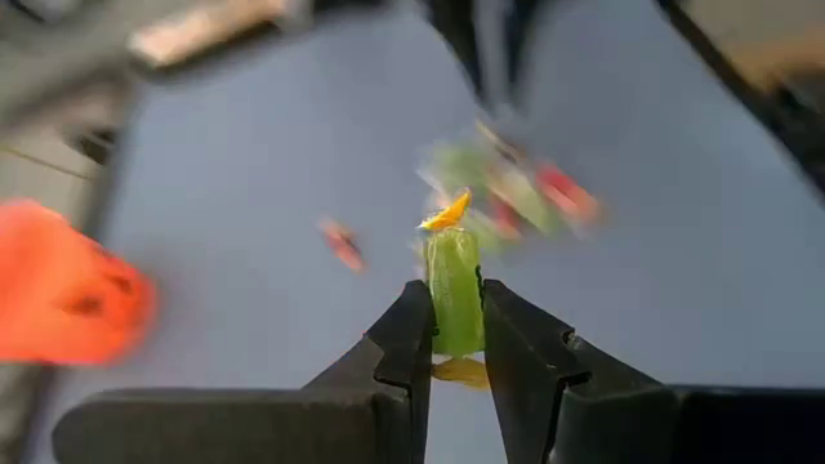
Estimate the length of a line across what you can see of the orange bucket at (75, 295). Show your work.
Actual span ~ 13.3 cm
Opposite edges: (76, 231), (76, 364)
Apparent span = 364 - 231 = 133 px
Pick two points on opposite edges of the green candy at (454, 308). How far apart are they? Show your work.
Actual span ~ 3.2 cm
Opposite edges: (450, 227), (457, 356)
Apparent span = sqrt((457 - 450)**2 + (356 - 227)**2) = 129 px
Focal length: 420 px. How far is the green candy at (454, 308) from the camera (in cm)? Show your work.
Distance from the camera = focal length * actual span / apparent span = 420 * 3.2 / 129 = 10.4 cm
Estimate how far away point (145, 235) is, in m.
0.513
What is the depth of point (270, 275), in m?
0.421
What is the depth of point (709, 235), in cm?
30.6
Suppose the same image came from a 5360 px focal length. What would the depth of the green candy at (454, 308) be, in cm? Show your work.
Distance from the camera = focal length * actual span / apparent span = 5360 * 3.2 / 129 = 133.0 cm
